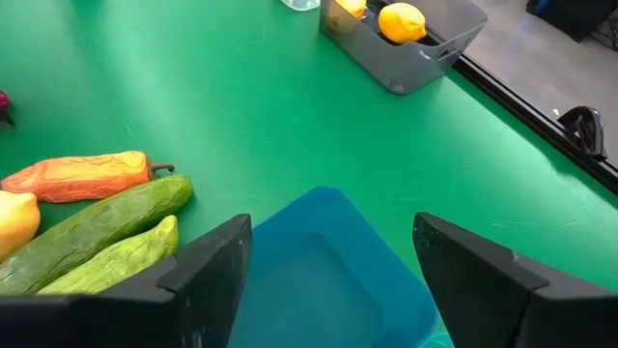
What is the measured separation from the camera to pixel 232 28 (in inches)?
17.92

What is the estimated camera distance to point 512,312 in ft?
0.21

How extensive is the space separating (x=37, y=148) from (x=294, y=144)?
0.27 metres

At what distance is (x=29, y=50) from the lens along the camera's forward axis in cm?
38.7

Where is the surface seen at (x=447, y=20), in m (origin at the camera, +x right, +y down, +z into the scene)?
(0.197, -0.215, 0.438)

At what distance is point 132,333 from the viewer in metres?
0.04

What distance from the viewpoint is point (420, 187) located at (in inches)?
13.80

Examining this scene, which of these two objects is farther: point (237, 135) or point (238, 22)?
point (238, 22)

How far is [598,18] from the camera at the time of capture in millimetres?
2144

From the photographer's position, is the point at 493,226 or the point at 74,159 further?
the point at 493,226

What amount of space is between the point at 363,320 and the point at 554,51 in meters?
2.74

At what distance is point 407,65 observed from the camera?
0.38 metres

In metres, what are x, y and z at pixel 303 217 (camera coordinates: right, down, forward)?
(-0.004, 0.040, 0.279)

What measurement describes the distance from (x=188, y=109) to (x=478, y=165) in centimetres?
35.3

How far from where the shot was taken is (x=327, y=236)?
298mm

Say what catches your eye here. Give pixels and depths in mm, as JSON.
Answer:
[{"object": "blue basket", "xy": [328, 280], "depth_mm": 281}]

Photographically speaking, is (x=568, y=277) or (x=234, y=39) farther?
(x=234, y=39)

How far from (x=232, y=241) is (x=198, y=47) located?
411 mm
